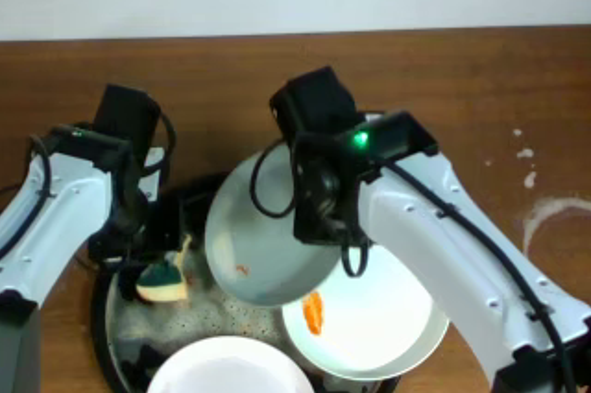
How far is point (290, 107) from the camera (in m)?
0.701
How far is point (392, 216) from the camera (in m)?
0.580
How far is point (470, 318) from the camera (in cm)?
53.1
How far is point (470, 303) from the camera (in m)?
0.525
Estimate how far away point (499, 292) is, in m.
0.514
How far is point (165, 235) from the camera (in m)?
0.856
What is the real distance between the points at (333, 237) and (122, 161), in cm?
21.7
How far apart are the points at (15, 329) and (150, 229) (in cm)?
34.0
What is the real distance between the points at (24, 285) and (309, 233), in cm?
32.9
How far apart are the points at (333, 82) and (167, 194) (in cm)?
24.4
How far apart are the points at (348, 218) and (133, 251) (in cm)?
28.7
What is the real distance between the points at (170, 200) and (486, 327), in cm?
42.5
